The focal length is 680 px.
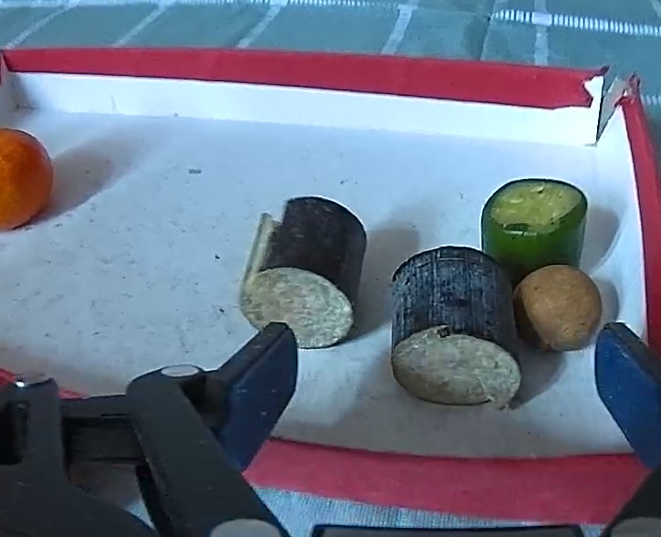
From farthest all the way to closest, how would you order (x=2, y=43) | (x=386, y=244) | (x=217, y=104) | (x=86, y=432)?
(x=2, y=43) → (x=217, y=104) → (x=386, y=244) → (x=86, y=432)

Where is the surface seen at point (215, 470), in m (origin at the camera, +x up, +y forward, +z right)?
(-0.023, 0.075, -0.013)

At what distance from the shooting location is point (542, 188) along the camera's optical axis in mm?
208

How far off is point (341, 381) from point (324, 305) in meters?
0.023

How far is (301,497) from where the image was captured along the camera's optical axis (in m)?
0.171

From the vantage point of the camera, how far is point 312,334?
7.99 inches

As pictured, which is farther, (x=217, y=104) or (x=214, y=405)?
(x=217, y=104)

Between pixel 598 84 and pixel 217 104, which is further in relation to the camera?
pixel 217 104

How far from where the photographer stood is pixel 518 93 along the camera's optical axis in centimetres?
27.7

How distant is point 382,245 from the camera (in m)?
0.243

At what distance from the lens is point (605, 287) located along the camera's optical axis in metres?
0.213

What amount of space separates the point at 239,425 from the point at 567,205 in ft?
0.439

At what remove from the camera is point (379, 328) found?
0.699 feet

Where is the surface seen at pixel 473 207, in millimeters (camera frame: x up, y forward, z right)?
(23, 254, 54)

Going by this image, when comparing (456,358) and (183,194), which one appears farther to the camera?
(183,194)

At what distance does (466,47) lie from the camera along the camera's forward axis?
0.371 meters

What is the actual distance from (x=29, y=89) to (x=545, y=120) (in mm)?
267

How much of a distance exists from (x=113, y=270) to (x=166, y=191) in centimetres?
4.8

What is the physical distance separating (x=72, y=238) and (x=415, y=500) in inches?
6.65

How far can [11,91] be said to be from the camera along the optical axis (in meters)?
0.342

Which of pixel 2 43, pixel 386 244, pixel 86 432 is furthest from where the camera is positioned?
pixel 2 43

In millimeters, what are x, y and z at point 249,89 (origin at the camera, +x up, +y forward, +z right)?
(81, 307, -39)

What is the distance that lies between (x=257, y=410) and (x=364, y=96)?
0.209 m
